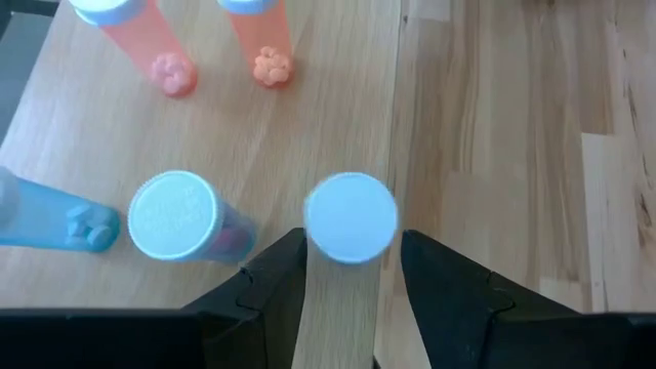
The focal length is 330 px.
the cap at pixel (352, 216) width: 3 centimetres.
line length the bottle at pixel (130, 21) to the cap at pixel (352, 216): 11 centimetres.
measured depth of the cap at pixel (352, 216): 10 centimetres.
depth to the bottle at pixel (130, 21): 12 centimetres.
